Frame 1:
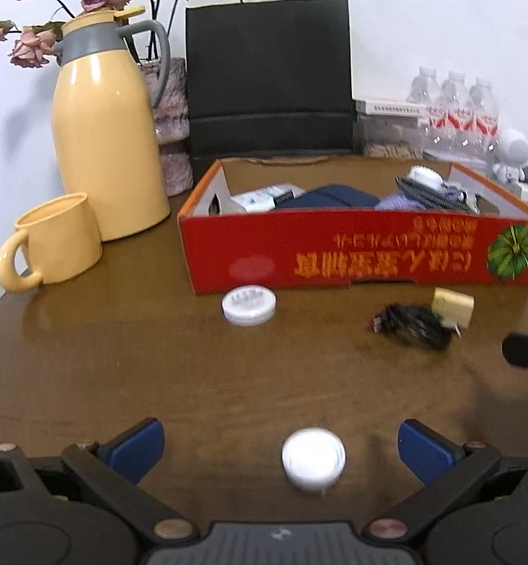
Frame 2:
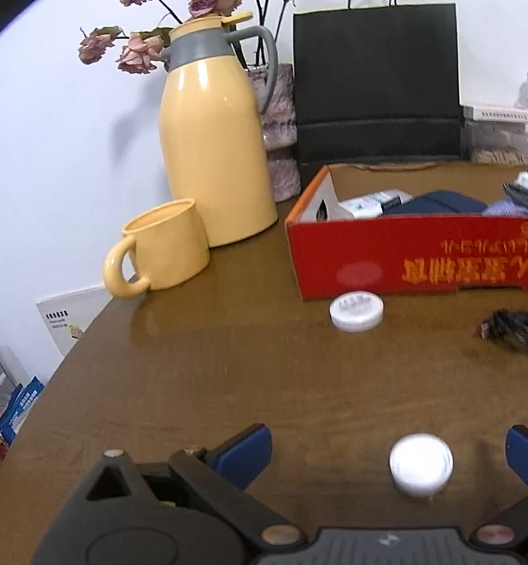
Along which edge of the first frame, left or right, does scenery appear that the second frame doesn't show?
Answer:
Right.
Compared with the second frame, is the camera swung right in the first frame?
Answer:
Yes.
